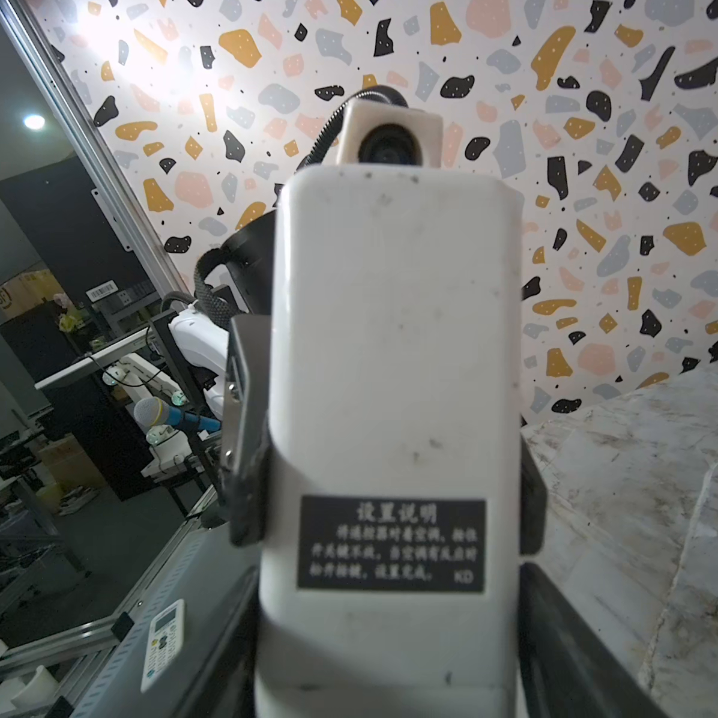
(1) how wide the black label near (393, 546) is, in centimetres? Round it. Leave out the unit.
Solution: 2
